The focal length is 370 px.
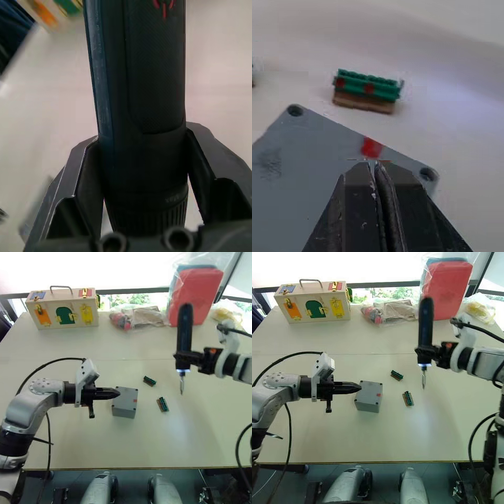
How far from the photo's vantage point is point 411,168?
152mm

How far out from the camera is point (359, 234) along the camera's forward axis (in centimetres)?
6.4

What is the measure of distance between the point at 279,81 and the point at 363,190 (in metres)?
0.20

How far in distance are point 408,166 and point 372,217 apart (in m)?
0.09

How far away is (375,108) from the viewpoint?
25.9cm

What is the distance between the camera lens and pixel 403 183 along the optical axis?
78mm

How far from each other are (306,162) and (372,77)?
12.3cm

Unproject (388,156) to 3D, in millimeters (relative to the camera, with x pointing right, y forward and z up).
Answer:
(4, 159, -13)

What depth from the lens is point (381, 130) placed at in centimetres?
25.4

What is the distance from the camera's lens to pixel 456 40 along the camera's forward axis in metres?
0.35

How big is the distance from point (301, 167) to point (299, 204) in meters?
0.02

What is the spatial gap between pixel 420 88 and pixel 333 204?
8.98 inches

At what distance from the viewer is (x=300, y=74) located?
26.8cm

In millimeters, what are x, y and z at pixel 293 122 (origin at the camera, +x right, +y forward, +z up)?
(-38, 161, 1)

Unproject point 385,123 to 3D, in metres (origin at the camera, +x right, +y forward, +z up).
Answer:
(0.005, 0.259, 0.001)

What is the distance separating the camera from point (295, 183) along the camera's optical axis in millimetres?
141

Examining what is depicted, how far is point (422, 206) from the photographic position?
0.07m
